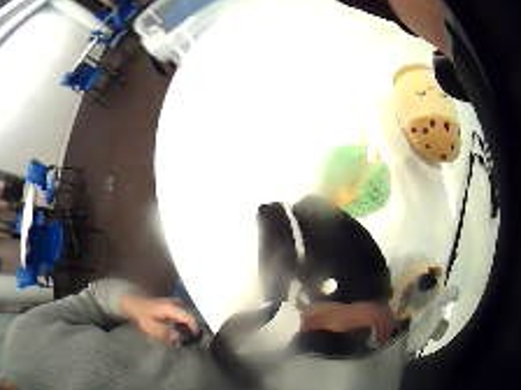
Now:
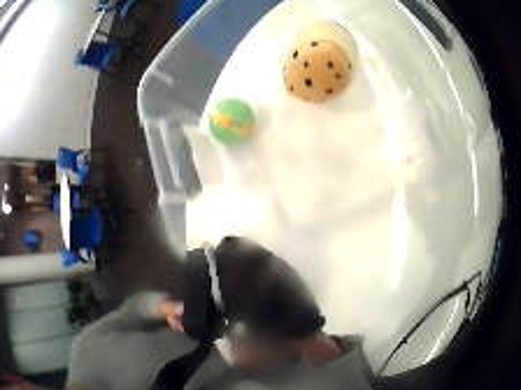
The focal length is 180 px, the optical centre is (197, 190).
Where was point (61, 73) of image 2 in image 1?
[46, 91]
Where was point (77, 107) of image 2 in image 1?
[56, 128]
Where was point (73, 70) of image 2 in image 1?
[58, 90]
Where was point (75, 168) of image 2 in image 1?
[44, 184]
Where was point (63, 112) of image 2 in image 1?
[42, 130]
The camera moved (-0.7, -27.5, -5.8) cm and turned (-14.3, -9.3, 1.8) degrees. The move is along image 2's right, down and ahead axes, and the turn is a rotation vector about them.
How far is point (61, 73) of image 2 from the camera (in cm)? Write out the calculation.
Same point in image 1: (46, 91)
Lens distortion: too large to triangulate
Depth by eye ≈ 287.5 cm
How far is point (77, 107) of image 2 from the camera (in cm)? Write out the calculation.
Same point in image 1: (56, 128)
Lens distortion: too large to triangulate
Depth by eye ≈ 335.1 cm
